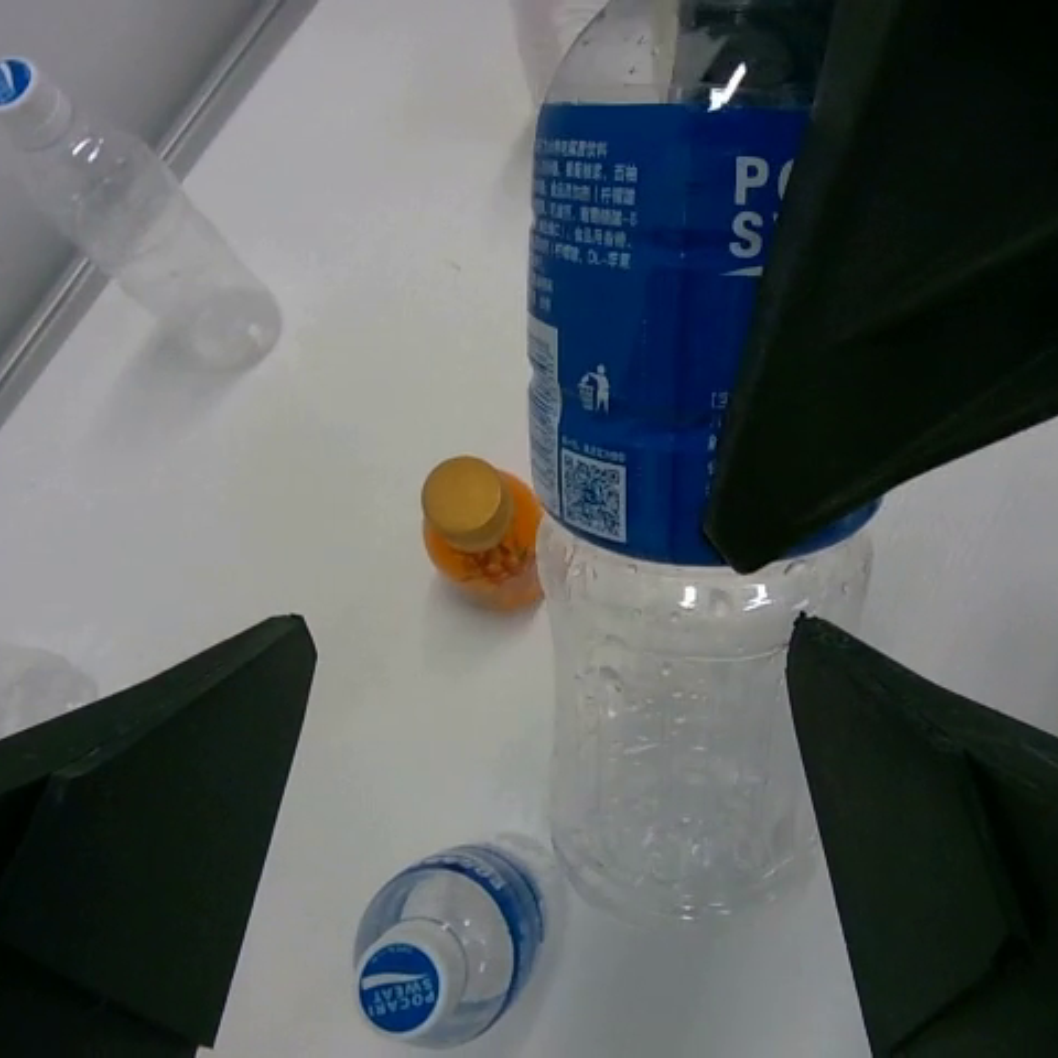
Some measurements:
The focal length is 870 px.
Q1. After the wrist spins the camera 360 degrees about its viewing axis, where does the bottle at (93, 175) appear, left or right?
A1. left

Q2. Would the camera flash's light be weaker by the time it reached the bottle at (93, 175) than at the blue label at (655, 199)?
A2. yes

Q3. If the image were flipped horizontally, which would be further left, the bottle at (93, 175) or the blue label at (655, 199)?
A3. the blue label

